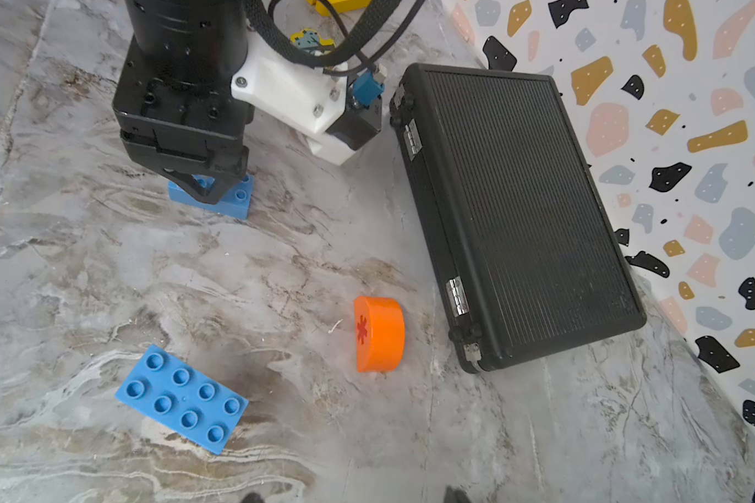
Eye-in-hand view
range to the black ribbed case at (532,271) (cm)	35.3
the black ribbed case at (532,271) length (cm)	29.0
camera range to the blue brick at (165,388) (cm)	20.7
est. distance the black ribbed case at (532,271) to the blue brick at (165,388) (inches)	12.5
